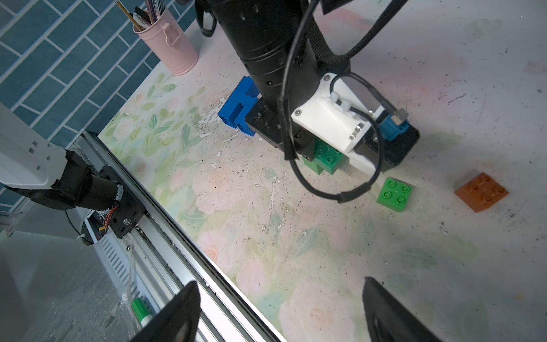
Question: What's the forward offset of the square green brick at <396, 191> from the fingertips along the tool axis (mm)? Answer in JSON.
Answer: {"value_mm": 156}

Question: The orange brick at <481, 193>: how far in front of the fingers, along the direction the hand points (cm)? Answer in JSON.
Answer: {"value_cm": 13.2}

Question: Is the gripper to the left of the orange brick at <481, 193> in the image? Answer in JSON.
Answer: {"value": true}

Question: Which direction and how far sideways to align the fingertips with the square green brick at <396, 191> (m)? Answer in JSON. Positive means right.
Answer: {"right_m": 0.155}

